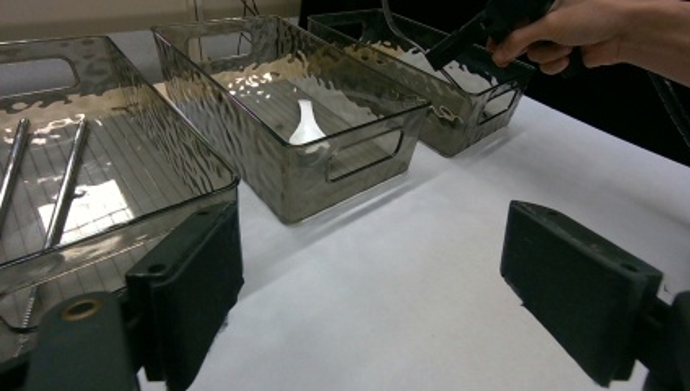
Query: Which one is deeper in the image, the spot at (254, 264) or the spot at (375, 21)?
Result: The spot at (375, 21).
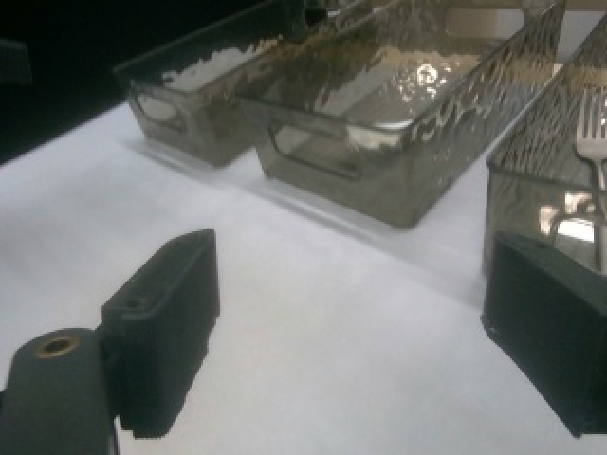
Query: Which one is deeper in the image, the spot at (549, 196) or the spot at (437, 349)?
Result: The spot at (437, 349).
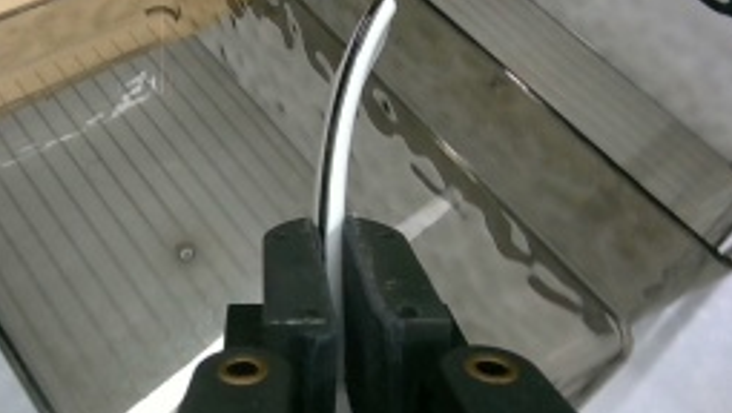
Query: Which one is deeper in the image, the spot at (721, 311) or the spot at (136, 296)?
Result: The spot at (721, 311).
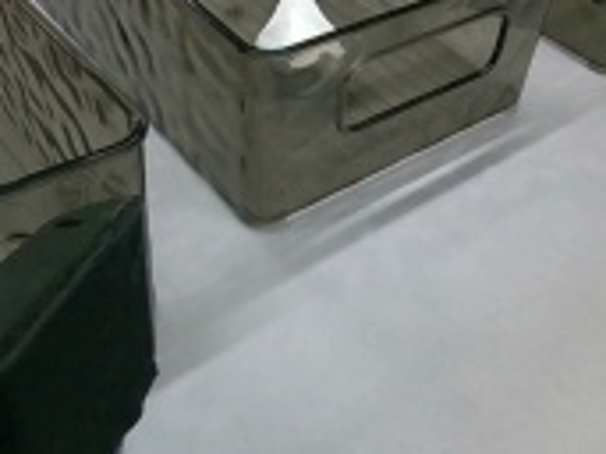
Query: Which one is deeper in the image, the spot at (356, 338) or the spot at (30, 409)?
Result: The spot at (356, 338).
